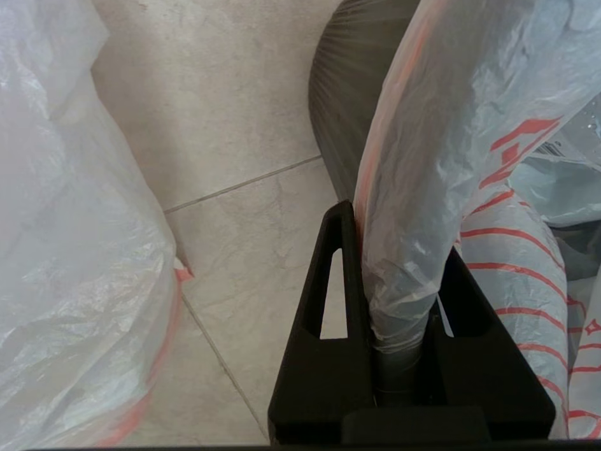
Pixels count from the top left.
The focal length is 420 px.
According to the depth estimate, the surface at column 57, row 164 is 215mm from the camera.
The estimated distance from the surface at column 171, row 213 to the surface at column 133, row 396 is 144mm.
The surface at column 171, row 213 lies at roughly 355mm from the camera.
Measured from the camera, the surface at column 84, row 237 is 239mm away.
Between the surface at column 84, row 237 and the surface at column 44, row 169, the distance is 42mm.
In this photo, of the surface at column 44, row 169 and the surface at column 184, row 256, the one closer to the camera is the surface at column 44, row 169.
